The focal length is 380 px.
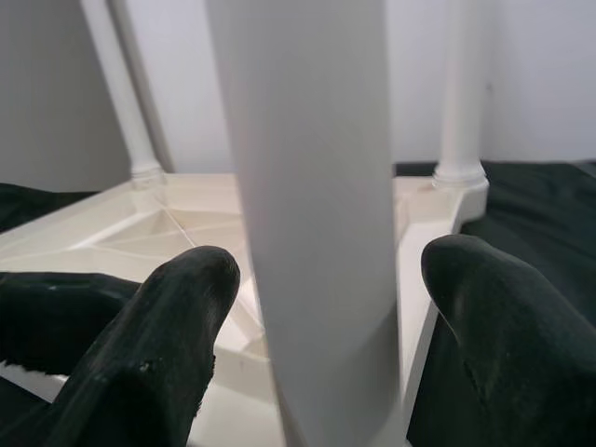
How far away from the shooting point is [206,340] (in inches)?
2.97

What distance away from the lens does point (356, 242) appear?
0.254 feet

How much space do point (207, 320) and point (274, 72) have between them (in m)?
0.050

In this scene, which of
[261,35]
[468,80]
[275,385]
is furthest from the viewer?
[468,80]

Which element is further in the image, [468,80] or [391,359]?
[468,80]

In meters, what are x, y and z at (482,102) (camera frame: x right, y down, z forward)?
(0.192, -0.120, 0.391)

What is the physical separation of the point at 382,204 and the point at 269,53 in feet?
0.119

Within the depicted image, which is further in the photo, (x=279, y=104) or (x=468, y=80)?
(x=468, y=80)

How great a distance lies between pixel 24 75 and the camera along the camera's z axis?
0.794 m

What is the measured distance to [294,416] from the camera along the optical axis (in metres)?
0.093

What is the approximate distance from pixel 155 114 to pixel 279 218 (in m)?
0.678

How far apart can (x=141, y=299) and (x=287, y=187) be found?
0.034 metres

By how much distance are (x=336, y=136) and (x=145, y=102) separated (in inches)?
26.81

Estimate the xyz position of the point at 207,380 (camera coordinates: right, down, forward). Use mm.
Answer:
(-19, 33, 78)

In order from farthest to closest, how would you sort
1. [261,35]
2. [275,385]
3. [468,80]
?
[468,80], [275,385], [261,35]

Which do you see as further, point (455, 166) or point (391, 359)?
point (455, 166)

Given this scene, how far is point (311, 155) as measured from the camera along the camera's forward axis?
72 mm

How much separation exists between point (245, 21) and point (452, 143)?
0.388 m

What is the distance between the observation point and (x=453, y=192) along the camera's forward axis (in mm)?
410

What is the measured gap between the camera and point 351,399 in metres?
0.088

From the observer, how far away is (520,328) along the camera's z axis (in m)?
0.062

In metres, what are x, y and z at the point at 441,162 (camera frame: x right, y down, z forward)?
(0.160, -0.063, 0.421)

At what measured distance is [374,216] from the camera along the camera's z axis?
0.078m
